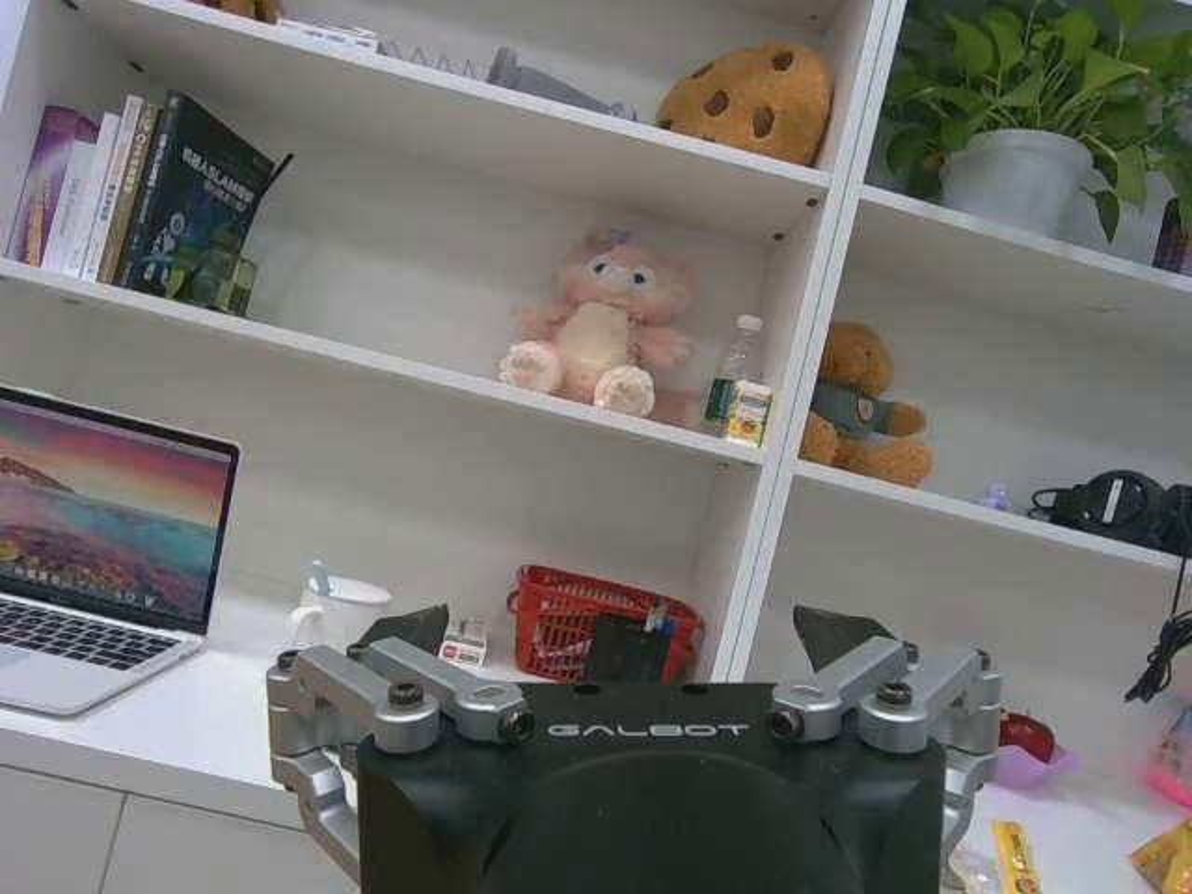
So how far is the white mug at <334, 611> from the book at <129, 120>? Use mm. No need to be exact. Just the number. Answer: 676
